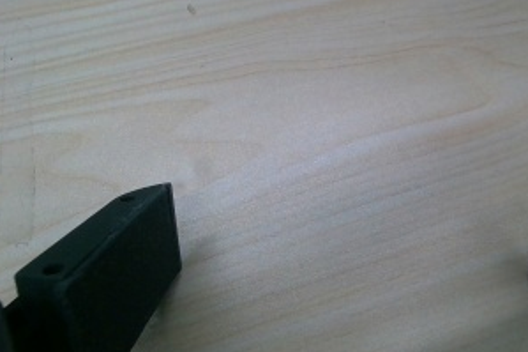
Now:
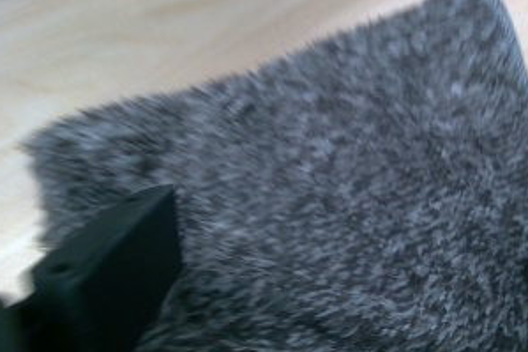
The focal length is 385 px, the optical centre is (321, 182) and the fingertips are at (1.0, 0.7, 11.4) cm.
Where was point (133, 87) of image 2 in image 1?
out of view
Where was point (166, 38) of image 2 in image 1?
out of view
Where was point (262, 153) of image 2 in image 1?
out of view
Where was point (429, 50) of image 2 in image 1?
out of view
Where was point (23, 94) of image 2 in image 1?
[492, 66]
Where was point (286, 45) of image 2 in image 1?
out of view
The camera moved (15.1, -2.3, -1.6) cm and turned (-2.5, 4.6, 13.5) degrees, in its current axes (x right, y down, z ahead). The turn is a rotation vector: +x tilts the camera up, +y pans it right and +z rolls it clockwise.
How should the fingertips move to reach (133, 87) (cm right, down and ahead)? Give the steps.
Match in image 1: out of view, so can't triangulate
Depth by eye ≈ 14.6 cm
Right of the camera = (x − centre x) × depth / focal length = (133 − 321) × 14.6 / 385 = -7.1 cm
Down from the camera = (y − centre y) × depth / focal length = (87 − 182) × 14.6 / 385 = -3.6 cm
From the fingertips = (right, down, depth) − fingertips = (-7.1, -3.6, 14.6) − (1.0, 0.7, 11.4) = (-8.1, -4.3, 3.2) cm
Is that point where the fingertips would close? no
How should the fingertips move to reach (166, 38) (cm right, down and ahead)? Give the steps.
Match in image 1: out of view, so can't triangulate
Depth by eye ≈ 15.6 cm
Right of the camera = (x − centre x) × depth / focal length = (166 − 321) × 15.6 / 385 = -6.3 cm
Down from the camera = (y − centre y) × depth / focal length = (38 − 182) × 15.6 / 385 = -5.8 cm
From the fingertips = (right, down, depth) − fingertips = (-6.3, -5.8, 15.6) − (1.0, 0.7, 11.4) = (-7.3, -6.5, 4.2) cm
Is that point where the fingertips would close? no
